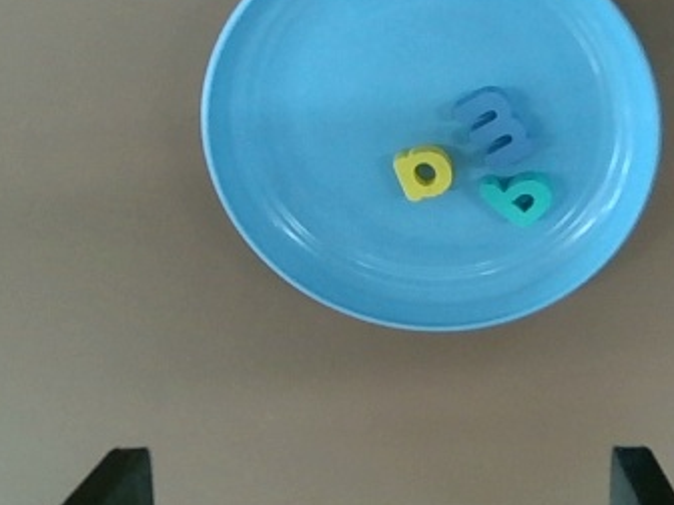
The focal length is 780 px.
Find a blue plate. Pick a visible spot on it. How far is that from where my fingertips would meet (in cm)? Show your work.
Where the fingertips would meet: pixel (384, 464), depth ≈ 16.4 cm
Blue plate: pixel (344, 63), depth ≈ 33.9 cm
Ahead = object depth − fingertip depth = 33.9 − 16.4 = 17.5 cm
Right of the fingertips ≈ -2.9 cm
Down from the fingertips ≈ -10.9 cm
Distance = √(ahead² + right² + down²) = √(17.5² + (-2.9)² + (-10.9)²) = 20.8 cm
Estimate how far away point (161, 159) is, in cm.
37.1
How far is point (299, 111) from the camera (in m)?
0.348
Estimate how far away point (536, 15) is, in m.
0.323
